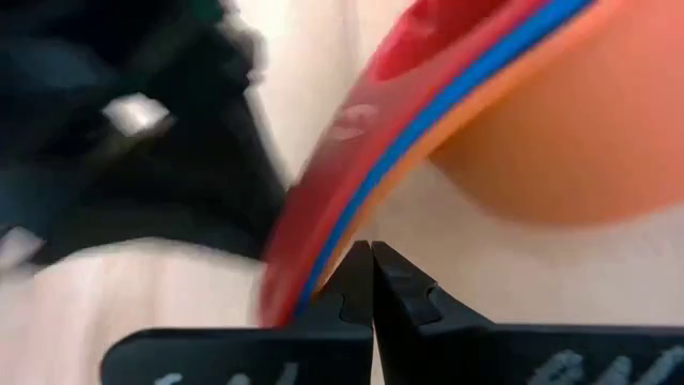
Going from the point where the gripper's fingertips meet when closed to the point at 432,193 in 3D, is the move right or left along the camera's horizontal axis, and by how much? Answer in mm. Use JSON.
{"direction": "right", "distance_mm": 27}

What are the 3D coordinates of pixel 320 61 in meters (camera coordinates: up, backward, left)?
(0.072, -0.188, 0.010)

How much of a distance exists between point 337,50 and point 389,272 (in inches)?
5.51

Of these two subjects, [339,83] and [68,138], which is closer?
[68,138]

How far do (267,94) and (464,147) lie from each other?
0.382 feet

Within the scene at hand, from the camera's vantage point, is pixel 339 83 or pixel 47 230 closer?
pixel 47 230

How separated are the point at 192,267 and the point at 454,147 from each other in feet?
0.47

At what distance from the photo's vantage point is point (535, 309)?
4.46 inches

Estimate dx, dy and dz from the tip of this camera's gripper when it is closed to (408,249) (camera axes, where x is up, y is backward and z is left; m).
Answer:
(-0.003, -0.028, -0.017)

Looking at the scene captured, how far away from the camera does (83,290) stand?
0.22 meters

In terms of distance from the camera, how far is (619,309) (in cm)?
10.4

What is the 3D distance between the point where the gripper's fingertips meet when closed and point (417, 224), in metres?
0.04

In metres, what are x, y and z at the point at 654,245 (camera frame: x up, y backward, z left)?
(-0.015, -0.105, -0.096)

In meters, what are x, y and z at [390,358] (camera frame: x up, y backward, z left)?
(-0.037, -0.077, -0.012)

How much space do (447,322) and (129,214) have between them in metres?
0.07

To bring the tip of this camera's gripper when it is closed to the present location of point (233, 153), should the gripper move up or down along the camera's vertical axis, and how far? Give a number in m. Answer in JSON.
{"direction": "up", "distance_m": 0.028}

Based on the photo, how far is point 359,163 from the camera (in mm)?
66

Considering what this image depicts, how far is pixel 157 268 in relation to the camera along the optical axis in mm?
197

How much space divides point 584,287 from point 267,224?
10.1cm

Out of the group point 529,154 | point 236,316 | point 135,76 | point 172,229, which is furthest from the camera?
point 236,316

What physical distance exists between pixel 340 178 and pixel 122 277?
19.8 cm

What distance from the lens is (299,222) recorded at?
0.08m

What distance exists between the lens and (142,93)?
6.7 centimetres

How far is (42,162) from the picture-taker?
0.219 ft

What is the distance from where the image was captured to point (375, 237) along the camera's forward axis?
5.71 inches

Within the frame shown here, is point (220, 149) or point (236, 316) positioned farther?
point (236, 316)

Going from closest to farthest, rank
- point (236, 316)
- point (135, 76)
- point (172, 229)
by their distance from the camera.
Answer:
point (135, 76)
point (172, 229)
point (236, 316)
